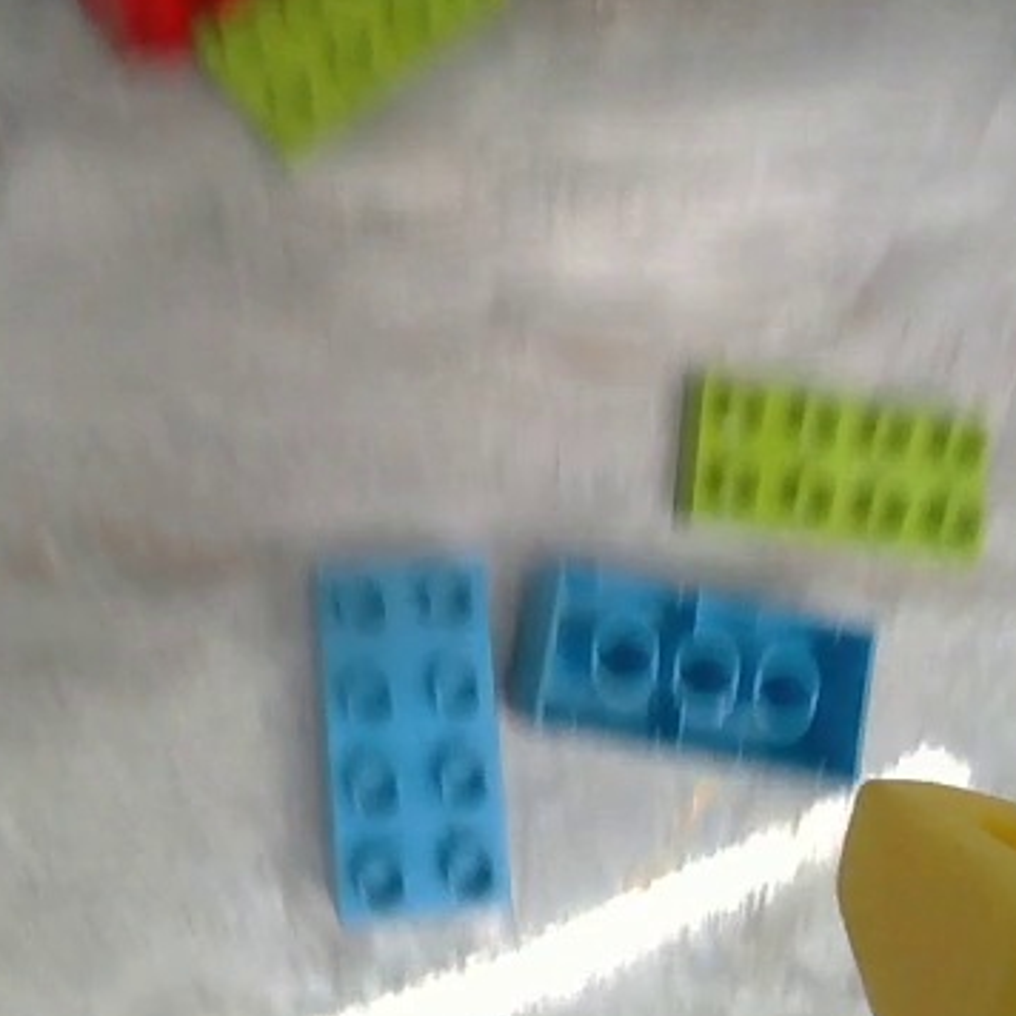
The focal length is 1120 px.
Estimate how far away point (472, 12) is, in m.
0.24
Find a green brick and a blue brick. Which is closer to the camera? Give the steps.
Green brick: at (834, 466), depth: about 23.1 cm
Blue brick: at (409, 734), depth: about 20.4 cm
Compare the depths: 20.4 < 23.1
Closer to the camera: blue brick
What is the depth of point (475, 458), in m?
0.23
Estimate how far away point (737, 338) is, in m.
0.24
